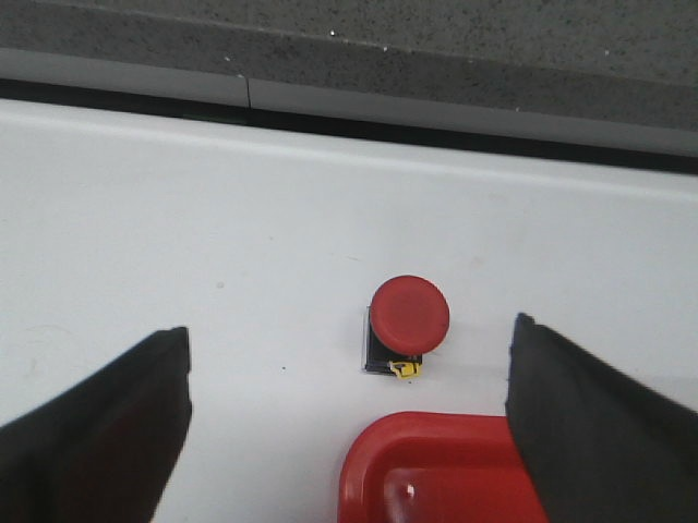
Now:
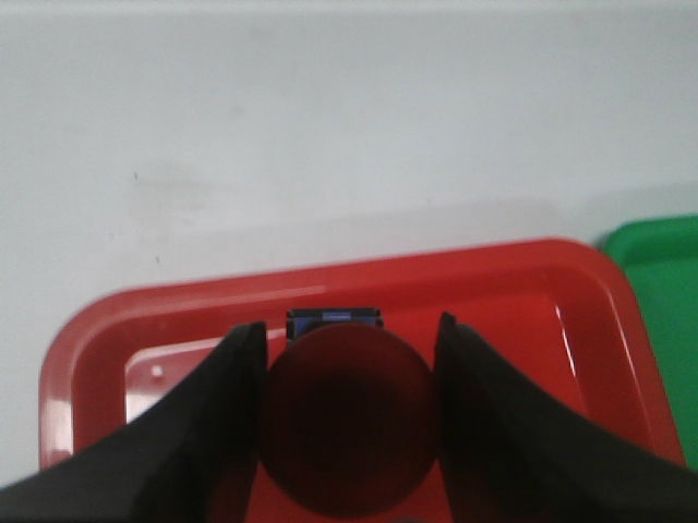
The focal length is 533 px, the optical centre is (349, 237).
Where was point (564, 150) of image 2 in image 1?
out of view
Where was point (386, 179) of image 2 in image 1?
[601, 344]
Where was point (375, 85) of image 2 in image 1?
[591, 260]
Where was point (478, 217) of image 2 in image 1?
[681, 393]
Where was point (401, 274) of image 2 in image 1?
hidden
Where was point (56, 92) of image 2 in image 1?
[342, 231]
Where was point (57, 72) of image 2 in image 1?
[344, 216]
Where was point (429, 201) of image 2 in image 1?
[638, 370]
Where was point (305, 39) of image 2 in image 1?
[534, 214]
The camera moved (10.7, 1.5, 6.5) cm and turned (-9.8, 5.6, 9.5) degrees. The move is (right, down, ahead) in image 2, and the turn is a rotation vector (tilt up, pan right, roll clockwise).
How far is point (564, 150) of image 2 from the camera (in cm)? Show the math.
Match in image 1: out of view, so can't triangulate
Estimated depth ≈ 30.9 cm
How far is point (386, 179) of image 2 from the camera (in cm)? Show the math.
Match in image 1: (601, 344)
Lens distortion: small
Without the rotation = (601, 344) rotated by (9.8, -5.6, -9.5) degrees = (543, 213)
Shift in x = 543 - 386 = 157 px
Pixels from centre = 543 - 349 = 194 px
Depth = (focal length * move right - pixels from centre * move ahead) / shift = (533 * 10.7 - 194 * 6.5) / 157 = (5703.1 - 1261) / 157 = 4442.1 / 157 = 28.3 cm
